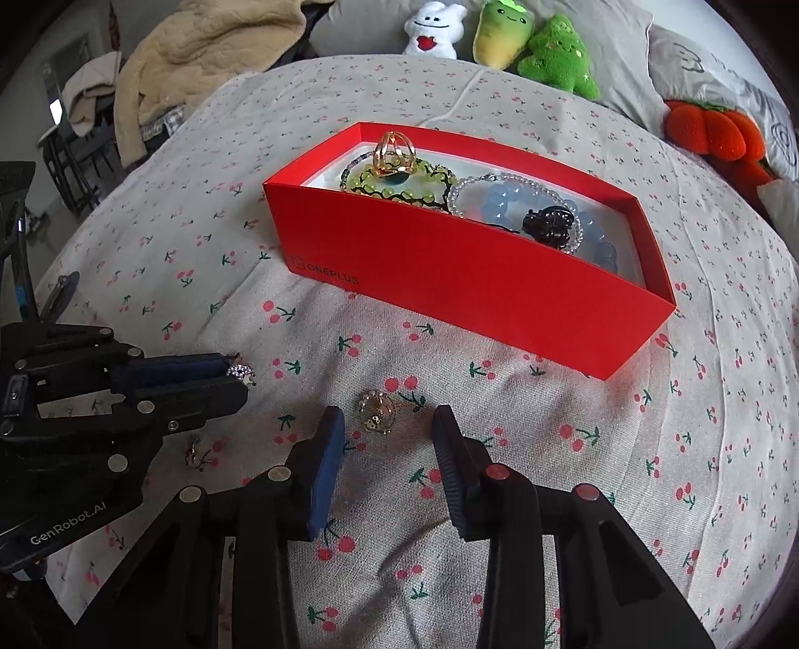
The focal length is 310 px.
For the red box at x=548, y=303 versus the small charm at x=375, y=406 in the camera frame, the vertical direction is up.
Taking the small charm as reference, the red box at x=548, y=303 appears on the right side in the photo.
